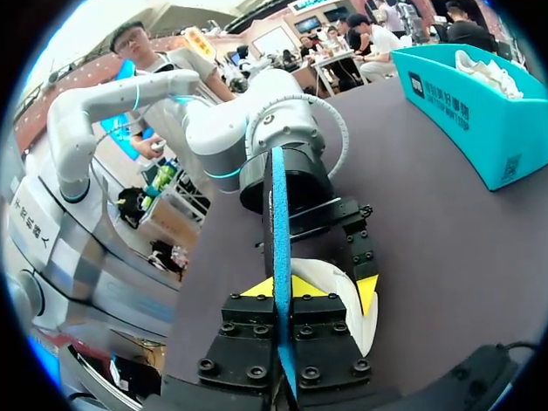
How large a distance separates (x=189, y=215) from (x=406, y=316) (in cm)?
218.6

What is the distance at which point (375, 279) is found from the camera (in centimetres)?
12.9

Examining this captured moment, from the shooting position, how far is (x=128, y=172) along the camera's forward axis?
181.5 centimetres

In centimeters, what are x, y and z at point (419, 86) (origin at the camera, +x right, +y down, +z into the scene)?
(29.3, -25.0, 22.7)

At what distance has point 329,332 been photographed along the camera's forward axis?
2.49 inches

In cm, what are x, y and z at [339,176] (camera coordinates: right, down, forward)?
(11.8, -5.2, 31.2)

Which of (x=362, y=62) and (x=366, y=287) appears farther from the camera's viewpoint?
(x=362, y=62)

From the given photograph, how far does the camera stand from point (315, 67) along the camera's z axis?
5.766 feet

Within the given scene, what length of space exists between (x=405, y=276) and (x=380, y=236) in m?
0.06

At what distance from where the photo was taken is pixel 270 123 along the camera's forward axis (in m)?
0.21

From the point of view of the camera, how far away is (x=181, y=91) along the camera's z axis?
0.44 m

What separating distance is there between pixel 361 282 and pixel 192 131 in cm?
29.9

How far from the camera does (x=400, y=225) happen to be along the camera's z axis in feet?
0.63

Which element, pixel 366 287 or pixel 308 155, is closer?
pixel 366 287

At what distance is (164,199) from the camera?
1771 mm

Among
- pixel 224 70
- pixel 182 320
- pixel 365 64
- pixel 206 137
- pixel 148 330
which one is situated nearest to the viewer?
pixel 206 137

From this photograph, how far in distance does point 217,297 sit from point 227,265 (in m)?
0.07
